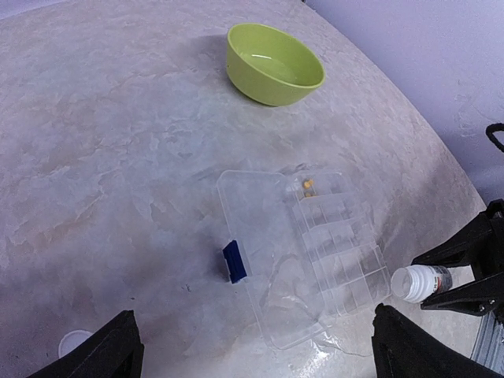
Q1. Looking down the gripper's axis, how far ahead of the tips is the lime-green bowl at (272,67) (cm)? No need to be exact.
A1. Around 28 centimetres

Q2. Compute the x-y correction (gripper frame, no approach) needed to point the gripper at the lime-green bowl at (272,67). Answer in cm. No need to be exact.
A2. Right 2 centimetres and up 8 centimetres

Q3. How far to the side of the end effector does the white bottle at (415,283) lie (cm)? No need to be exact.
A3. Right 12 centimetres

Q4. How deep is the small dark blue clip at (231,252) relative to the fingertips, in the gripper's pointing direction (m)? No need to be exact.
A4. Around 0.08 metres

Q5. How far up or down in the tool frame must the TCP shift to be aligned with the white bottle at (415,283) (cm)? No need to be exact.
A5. Down 6 centimetres

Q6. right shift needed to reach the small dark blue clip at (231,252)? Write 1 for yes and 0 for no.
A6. 0

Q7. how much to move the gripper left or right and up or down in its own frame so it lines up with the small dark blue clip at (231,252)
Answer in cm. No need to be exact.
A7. Left 1 centimetre, then down 3 centimetres

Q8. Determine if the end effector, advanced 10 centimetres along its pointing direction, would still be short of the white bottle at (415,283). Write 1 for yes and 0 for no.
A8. 0

